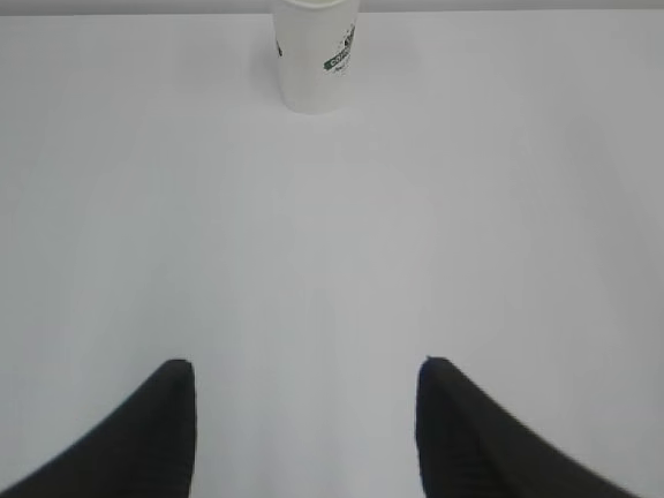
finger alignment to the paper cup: right 1.0 centimeters; up 7.9 centimeters
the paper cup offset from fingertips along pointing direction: 36.8 centimeters
